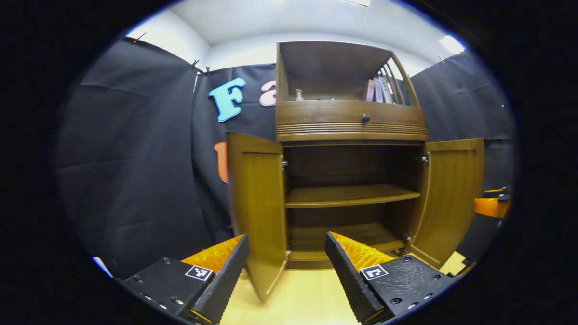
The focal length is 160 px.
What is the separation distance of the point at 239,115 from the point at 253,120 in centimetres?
10.7

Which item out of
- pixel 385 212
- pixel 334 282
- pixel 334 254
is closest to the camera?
pixel 334 254

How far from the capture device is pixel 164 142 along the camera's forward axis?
0.63 m

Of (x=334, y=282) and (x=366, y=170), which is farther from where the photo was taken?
(x=366, y=170)

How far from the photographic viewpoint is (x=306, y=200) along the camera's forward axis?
1.686 ft

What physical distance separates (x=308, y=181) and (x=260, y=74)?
860 millimetres

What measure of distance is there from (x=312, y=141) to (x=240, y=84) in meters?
0.79

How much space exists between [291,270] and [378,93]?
103.9cm

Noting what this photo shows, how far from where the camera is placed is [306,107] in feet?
1.50

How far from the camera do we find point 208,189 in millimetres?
882

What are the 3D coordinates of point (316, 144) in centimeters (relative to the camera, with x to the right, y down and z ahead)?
(8.5, -6.1, 46.0)

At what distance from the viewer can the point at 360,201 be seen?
1.477ft

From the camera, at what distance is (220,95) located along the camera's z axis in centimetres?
88.1

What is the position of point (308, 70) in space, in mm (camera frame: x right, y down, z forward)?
(110, -594, 728)

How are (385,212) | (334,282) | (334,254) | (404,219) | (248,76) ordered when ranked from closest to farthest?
1. (334,254)
2. (334,282)
3. (404,219)
4. (385,212)
5. (248,76)

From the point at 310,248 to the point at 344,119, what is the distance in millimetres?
599

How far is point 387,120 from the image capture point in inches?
16.54

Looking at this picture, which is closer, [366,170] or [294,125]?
[294,125]

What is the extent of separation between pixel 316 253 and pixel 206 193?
0.78 meters

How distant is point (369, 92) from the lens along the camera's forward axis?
0.63 metres

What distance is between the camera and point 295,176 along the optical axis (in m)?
0.80

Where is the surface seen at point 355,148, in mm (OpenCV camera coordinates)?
(354, -86, 773)

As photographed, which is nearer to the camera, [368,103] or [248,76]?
[368,103]
